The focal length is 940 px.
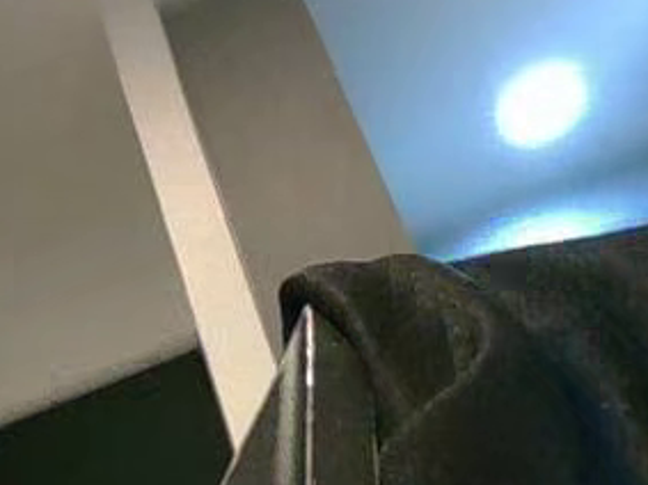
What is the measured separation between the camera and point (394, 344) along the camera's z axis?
0.304 ft

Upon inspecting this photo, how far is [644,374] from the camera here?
91mm

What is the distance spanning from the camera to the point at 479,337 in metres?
0.089

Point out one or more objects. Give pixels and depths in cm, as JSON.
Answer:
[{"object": "black cloth", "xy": [580, 481], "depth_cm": 7.9}]

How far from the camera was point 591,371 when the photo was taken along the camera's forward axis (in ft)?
0.297

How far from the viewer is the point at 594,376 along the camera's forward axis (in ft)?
0.297

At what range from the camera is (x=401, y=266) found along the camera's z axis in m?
0.105

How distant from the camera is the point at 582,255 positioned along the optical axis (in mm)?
104

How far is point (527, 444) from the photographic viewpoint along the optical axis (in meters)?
0.079
